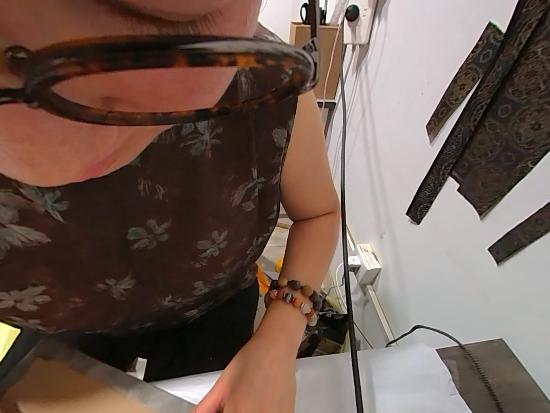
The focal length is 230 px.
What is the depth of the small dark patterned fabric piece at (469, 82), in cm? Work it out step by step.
Edges: (499, 27), (428, 139)
True size ~ 23.1 cm
Size in pixels = sqrt((499 - 428)**2 + (139 - 27)**2) = 133 px
Distance = focal length * true size / size in pixels = 230 * 23.1 / 133 = 39.9 cm
